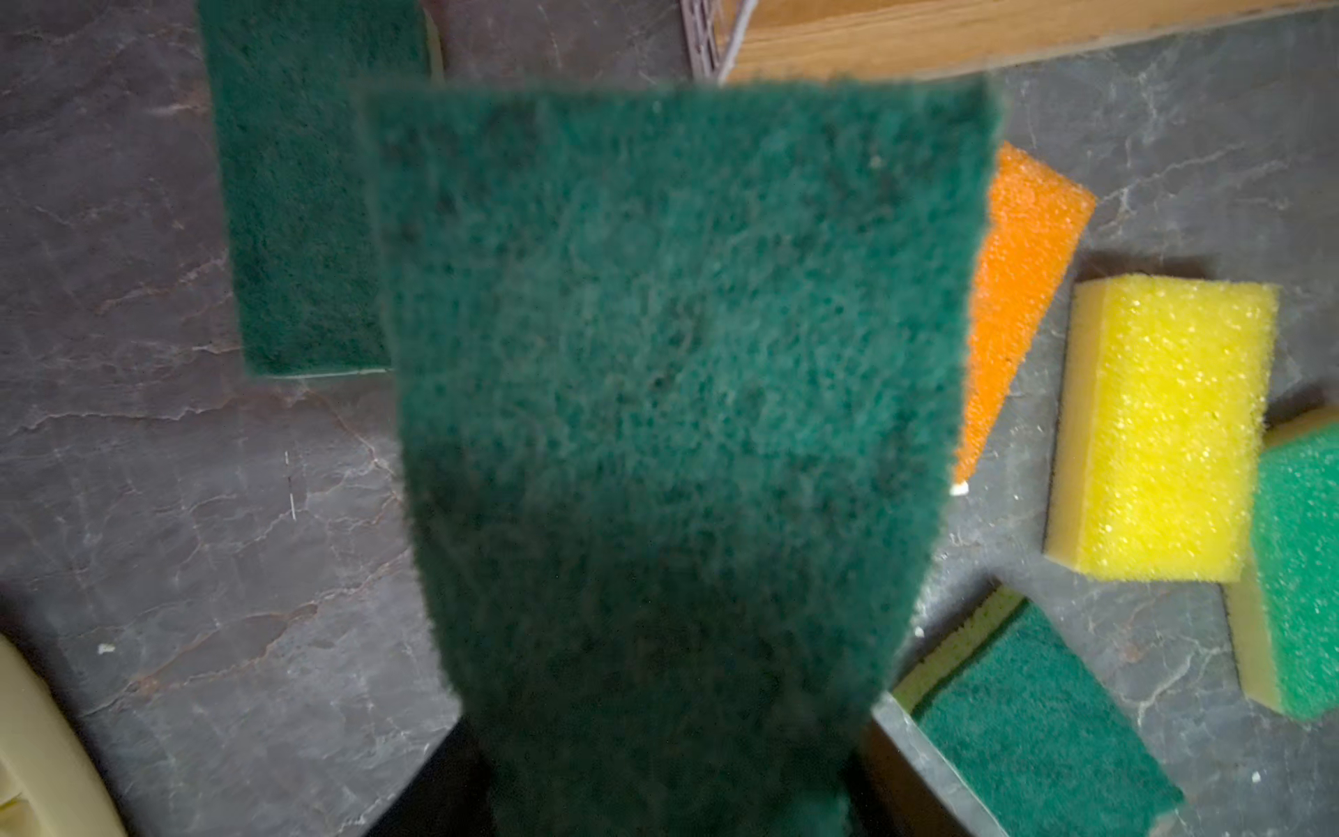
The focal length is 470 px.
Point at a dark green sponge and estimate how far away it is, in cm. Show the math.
Pixel: (1020, 719)
Edges: (974, 792), (1102, 688)
Apparent size = sqrt((1102 - 974)**2 + (792 - 688)**2) = 165 px
Real size ~ 6.8 cm
Depth = focal length * real size / apparent size = 470 * 6.8 / 165 = 19.4 cm
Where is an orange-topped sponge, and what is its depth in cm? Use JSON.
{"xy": [1043, 204], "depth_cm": 17.8}
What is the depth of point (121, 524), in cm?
18.0
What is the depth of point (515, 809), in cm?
6.7
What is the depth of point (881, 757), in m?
0.068
